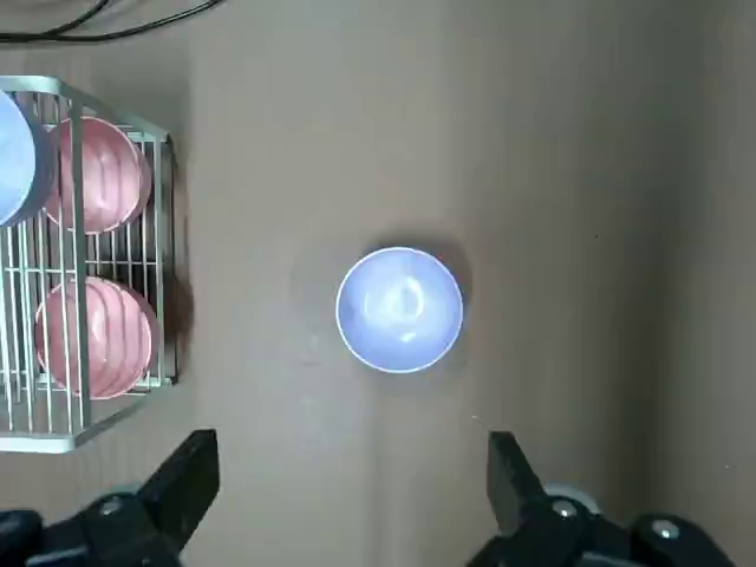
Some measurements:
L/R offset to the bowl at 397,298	2.2 centimeters right
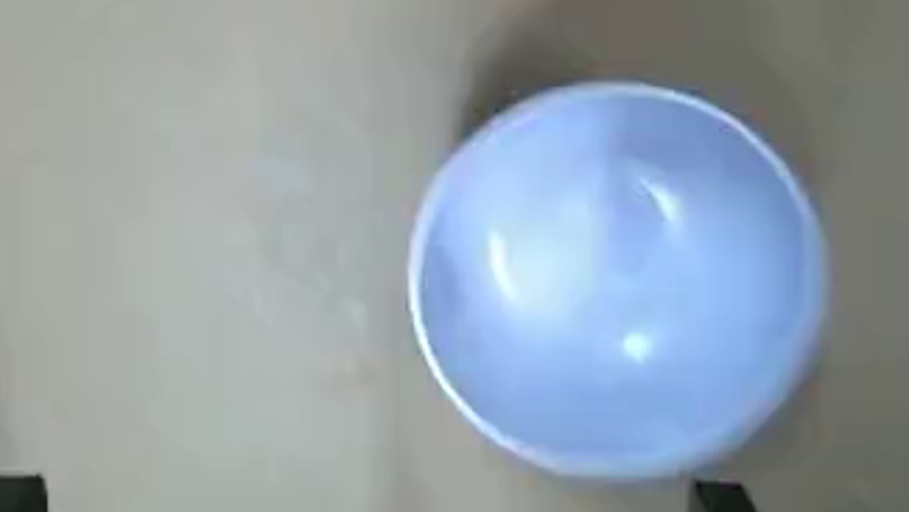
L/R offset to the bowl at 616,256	7.2 centimeters right
